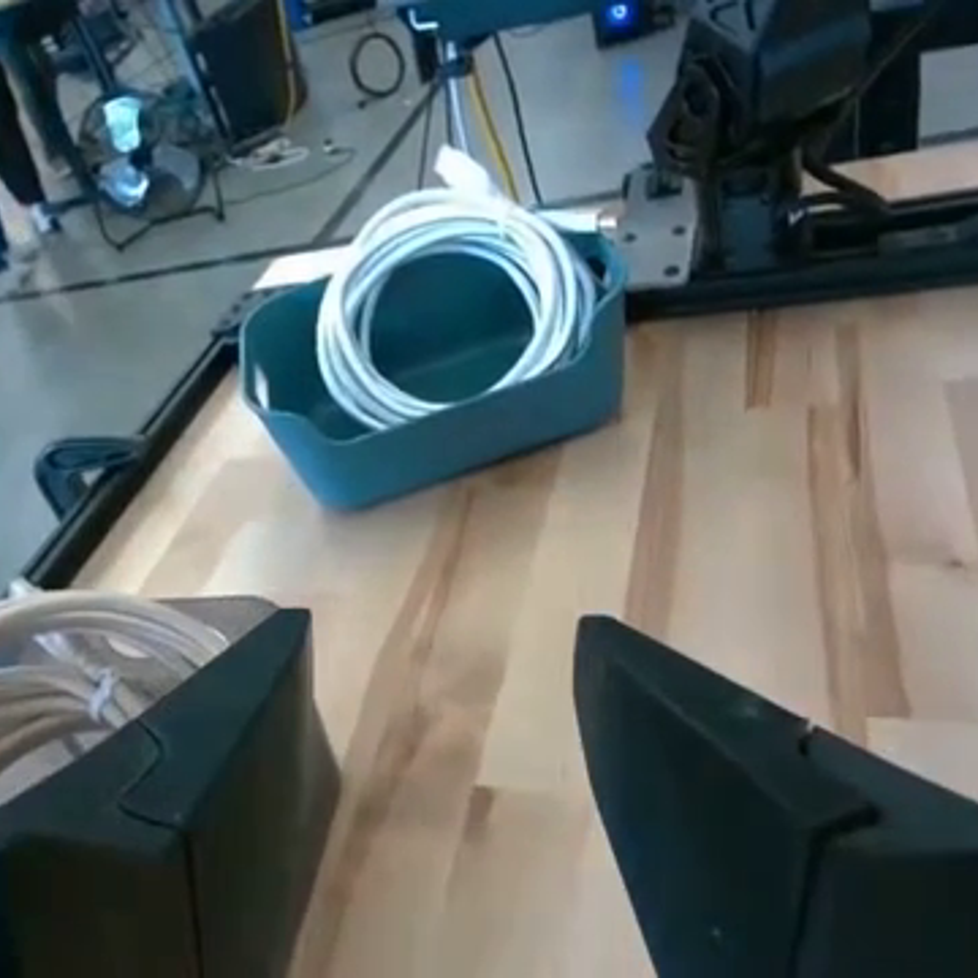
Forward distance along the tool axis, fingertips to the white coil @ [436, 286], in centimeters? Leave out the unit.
44.0

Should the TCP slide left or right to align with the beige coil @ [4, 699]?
left

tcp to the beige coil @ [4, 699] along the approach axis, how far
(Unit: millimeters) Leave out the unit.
179

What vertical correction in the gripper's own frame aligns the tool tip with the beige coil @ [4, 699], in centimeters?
12.3 down

